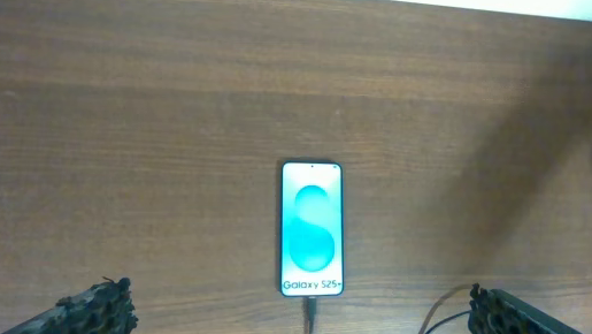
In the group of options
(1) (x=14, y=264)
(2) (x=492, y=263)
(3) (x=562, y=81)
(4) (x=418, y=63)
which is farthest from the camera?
(3) (x=562, y=81)

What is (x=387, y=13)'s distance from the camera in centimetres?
53.0

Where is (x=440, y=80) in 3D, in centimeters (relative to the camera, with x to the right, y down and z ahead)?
(20.6, -12.3, 52.4)

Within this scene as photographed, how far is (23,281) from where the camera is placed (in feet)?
1.302

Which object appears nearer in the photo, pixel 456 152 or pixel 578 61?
pixel 456 152

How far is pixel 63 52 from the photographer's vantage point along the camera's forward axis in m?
0.448

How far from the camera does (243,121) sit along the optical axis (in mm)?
466

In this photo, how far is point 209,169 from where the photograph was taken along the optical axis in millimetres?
449

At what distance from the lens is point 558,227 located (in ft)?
1.672

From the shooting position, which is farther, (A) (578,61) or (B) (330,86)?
(A) (578,61)

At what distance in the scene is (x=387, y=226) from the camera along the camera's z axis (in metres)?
0.471

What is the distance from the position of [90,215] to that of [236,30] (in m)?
0.284

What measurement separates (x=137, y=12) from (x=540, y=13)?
59.1 cm

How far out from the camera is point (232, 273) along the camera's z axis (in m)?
0.431

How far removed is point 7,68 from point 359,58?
0.422 meters

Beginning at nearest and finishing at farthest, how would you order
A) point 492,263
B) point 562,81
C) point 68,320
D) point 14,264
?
point 68,320 → point 14,264 → point 492,263 → point 562,81

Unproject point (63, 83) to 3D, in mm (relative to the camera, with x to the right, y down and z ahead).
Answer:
(-269, -96, 442)

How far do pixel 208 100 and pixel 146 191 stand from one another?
5.15 inches

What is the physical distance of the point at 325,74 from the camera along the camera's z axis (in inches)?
19.54

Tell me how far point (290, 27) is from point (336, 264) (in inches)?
12.31

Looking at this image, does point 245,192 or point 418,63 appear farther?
point 418,63

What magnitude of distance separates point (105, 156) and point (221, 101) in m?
0.147

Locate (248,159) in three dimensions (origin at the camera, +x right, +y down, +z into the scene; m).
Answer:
(-0.057, -0.009, 0.459)
